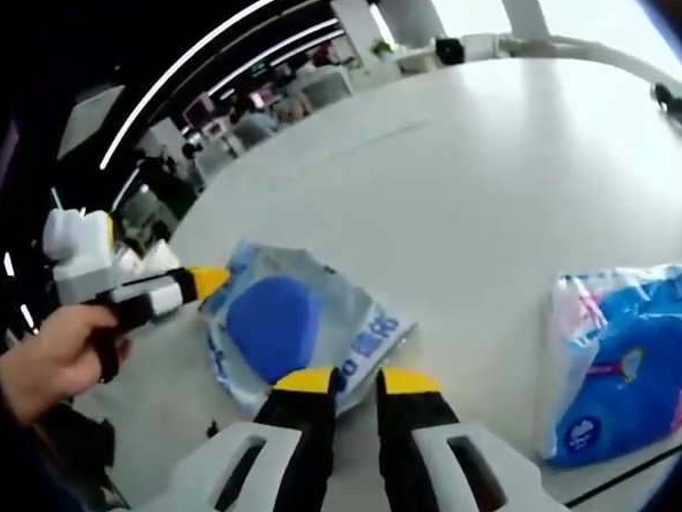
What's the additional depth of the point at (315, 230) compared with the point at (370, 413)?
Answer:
0.137 m.
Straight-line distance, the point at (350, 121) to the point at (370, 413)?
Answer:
0.550 m.
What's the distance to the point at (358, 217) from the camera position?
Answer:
0.229 m.
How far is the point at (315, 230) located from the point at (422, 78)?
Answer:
0.746 m.
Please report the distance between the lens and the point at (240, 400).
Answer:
0.150 m.
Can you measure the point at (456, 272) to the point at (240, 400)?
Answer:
0.183 m.
